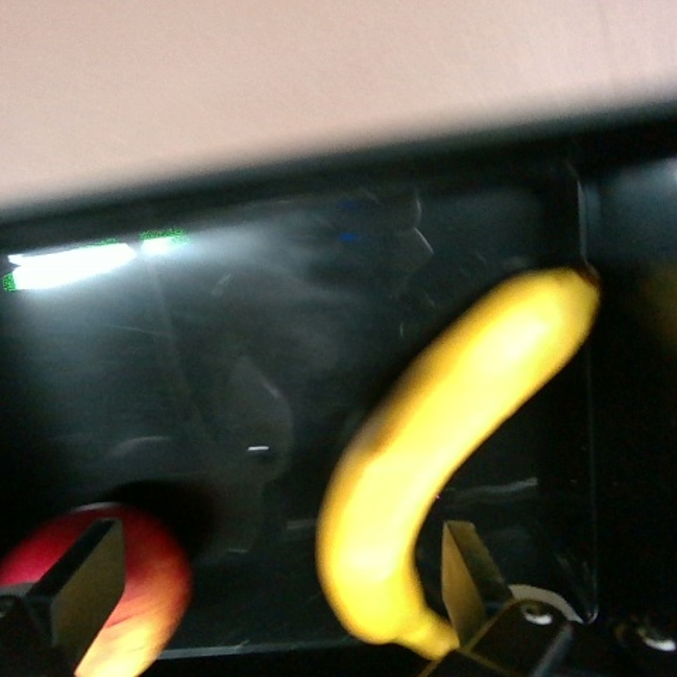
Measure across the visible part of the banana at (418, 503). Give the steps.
Physical size ≈ 16.6 cm
Endpoints: (362, 638), (512, 279)
Size in the image = sqrt((512 - 362)^2 + (638 - 279)^2) = 389 px
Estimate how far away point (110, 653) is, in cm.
20.6
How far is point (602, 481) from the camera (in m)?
0.239
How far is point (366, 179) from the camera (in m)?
0.218
